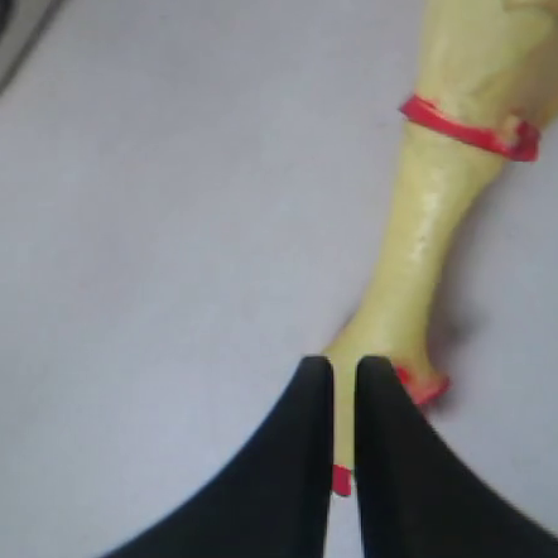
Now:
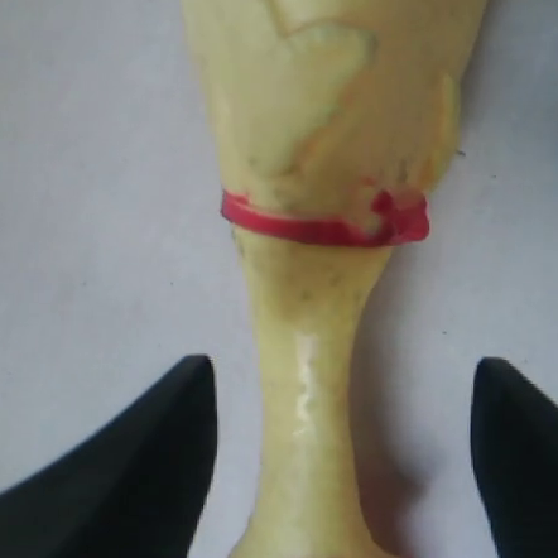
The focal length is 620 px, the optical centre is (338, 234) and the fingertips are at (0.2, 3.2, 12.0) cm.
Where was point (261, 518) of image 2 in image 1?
[367, 314]
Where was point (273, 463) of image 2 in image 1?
[384, 284]
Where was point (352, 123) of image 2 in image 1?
[523, 71]
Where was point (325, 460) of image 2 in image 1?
[420, 289]
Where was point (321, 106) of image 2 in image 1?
[515, 57]
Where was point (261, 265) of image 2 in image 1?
[422, 151]
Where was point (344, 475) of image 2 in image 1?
[427, 303]
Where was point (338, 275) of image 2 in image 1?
[473, 170]
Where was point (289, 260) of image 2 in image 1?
[445, 151]
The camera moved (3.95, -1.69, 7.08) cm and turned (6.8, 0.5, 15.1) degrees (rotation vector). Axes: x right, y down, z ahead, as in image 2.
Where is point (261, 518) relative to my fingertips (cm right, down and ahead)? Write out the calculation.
In image 1: (367, 314)
Lens distortion: small
With the camera's turn undone = (367, 314) rotated by (-6.8, -0.5, -15.1) degrees = (392, 379)
Parallax in y = 379 - 518 = -139 px
Pixels from centre = 379 - 234 = 145 px
Depth = (focal length * move down - pixels from centre * move ahead) / parallax = (620 * (-1.69) - 145 * 7.08) / (-139) = (-1047.8 - 1026.6) / (-139) = -2074.4 / (-139) = 14.9 cm
Right of the camera = (x - centre x) * depth / focal length = (261 - 338) * 14.9 / 620 = -1.9 cm
Down from the camera = (y - centre y) * depth / focal length = (518 - 234) * 14.9 / 620 = 6.8 cm
From the fingertips = (right, down, depth) - fingertips = (-1.9, 6.8, 14.9) - (0.2, 3.2, 12.0) = (-2.1, 3.6, 2.9) cm
Would the fingertips close on that exact spot? no
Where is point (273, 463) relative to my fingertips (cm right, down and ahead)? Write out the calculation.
In image 1: (384, 284)
Lens distortion: small
With the camera's turn undone = (384, 284) rotated by (-6.8, -0.5, -15.1) degrees = (401, 345)
Parallax in x = 401 - 273 = 128 px
Pixels from centre = 401 - 338 = 63 px
Depth = (focal length * move right - pixels from centre * move ahead) / parallax = (620 * 3.95 - 63 * 7.08) / 128 = (2449 - 446.04) / 128 = 2002.96 / 128 = 15.6 cm
Right of the camera = (x - centre x) * depth / focal length = (273 - 338) * 15.6 / 620 = -1.6 cm
Down from the camera = (y - centre y) * depth / focal length = (463 - 234) * 15.6 / 620 = 5.8 cm
From the fingertips = (right, down, depth) - fingertips = (-1.6, 5.8, 15.6) - (0.2, 3.2, 12.0) = (-1.8, 2.6, 3.6) cm
Would the fingertips close on that exact spot? no
